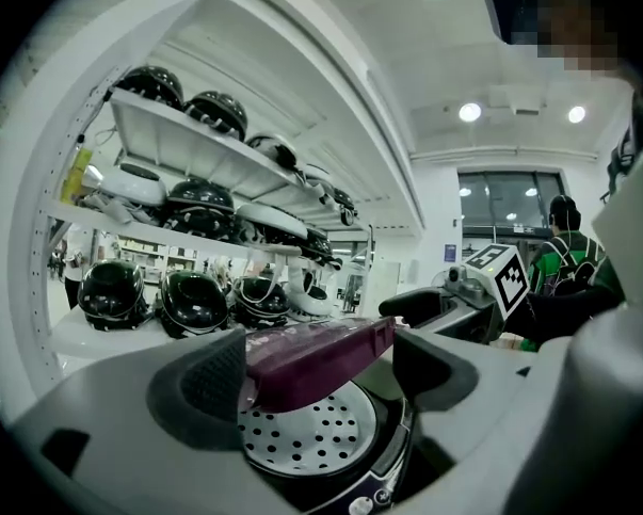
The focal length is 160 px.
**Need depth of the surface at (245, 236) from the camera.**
roughly 0.717 metres

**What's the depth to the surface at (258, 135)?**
roughly 0.669 metres

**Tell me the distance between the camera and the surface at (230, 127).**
roughly 0.464 metres

